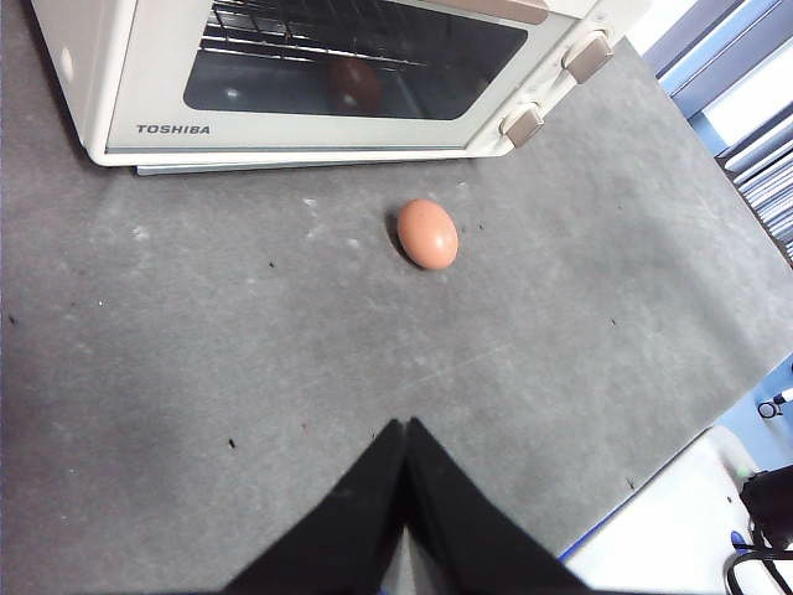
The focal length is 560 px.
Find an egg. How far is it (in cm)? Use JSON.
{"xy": [425, 226], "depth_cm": 43.1}
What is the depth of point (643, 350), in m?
0.562
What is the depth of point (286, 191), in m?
0.415
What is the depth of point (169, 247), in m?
0.344
